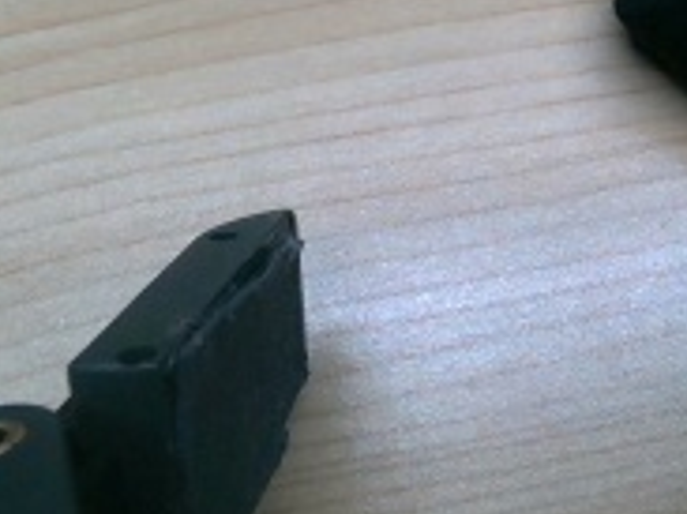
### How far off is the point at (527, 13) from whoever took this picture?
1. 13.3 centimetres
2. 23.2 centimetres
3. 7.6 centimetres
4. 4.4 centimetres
1. 13.3 centimetres

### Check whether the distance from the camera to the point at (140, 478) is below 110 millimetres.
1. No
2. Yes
2. Yes

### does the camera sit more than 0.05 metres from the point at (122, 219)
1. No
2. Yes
2. Yes

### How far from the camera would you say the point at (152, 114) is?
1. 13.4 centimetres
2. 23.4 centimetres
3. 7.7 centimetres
1. 13.4 centimetres

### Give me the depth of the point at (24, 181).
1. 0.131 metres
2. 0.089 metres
1. 0.131 metres

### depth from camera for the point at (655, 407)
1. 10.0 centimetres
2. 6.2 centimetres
1. 10.0 centimetres

